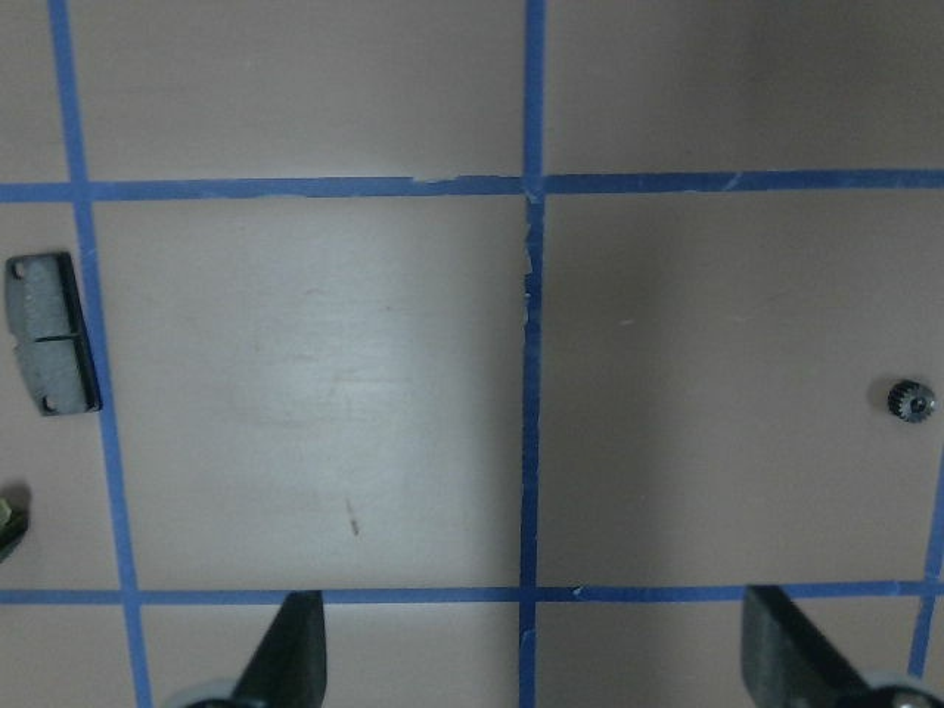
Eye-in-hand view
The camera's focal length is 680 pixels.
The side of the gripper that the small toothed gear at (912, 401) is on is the right.
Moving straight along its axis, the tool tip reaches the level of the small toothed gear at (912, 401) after 224 mm.
